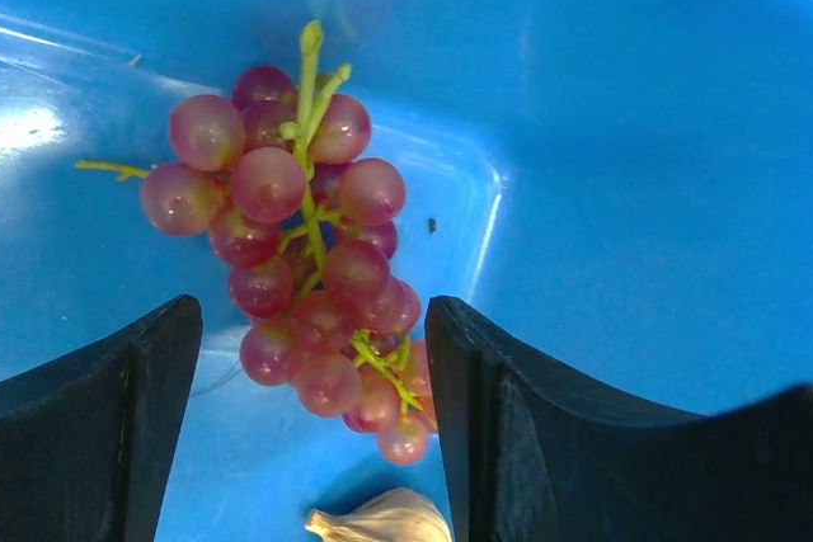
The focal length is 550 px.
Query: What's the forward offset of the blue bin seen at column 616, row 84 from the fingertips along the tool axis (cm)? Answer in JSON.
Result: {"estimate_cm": 2.1}
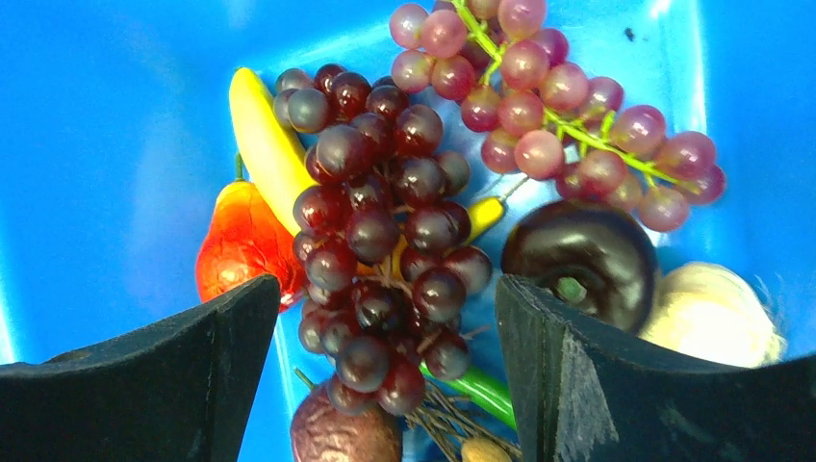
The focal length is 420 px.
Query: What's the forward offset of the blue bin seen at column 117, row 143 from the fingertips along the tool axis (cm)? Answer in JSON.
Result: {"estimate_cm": 7.4}
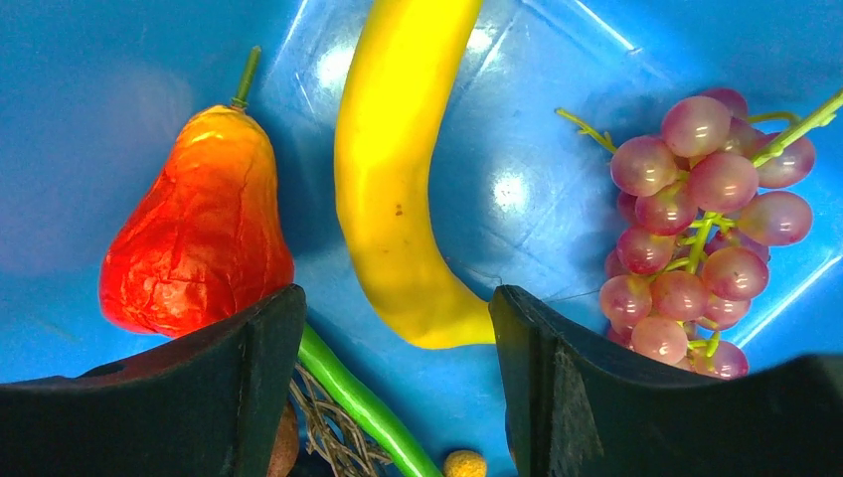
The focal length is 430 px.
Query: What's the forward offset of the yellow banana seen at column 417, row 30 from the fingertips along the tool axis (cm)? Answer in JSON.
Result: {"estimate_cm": 3.0}
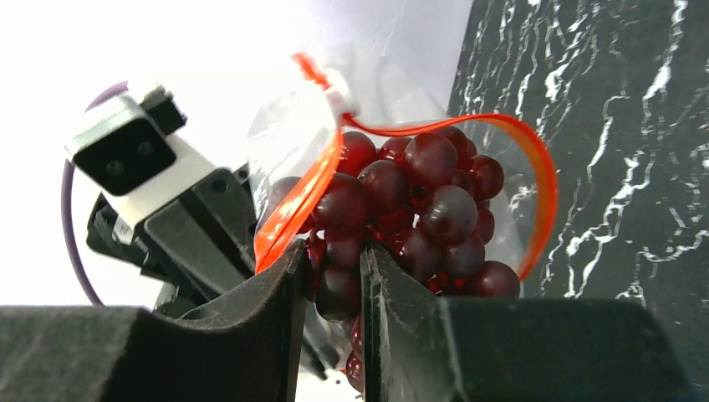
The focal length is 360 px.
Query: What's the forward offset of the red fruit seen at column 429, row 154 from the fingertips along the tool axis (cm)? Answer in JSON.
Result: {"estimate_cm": 2.0}
